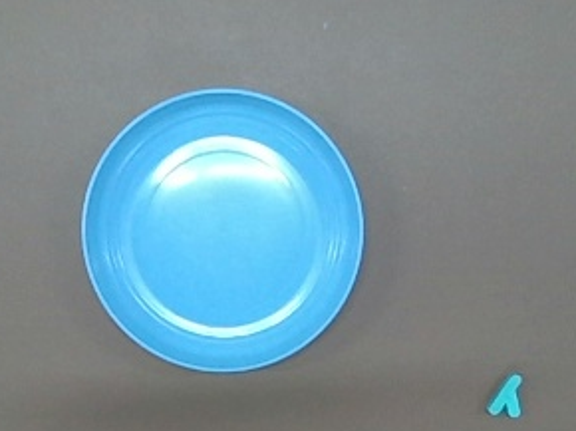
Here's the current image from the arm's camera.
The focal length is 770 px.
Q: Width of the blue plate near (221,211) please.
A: 7.7 inches
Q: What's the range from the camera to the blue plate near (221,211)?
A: 21.9 inches
